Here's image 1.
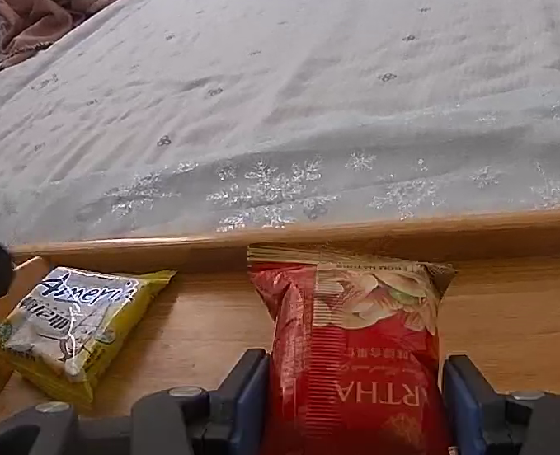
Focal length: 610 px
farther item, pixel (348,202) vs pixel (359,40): pixel (359,40)
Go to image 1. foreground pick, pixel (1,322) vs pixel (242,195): pixel (1,322)
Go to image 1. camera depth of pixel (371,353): 13 cm
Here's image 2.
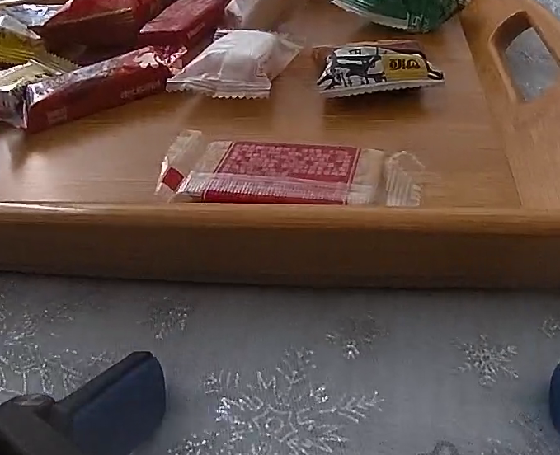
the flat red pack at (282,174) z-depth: 20 cm
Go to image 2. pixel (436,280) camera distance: 17 cm
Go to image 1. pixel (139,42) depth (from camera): 73 cm
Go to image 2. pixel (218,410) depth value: 15 cm
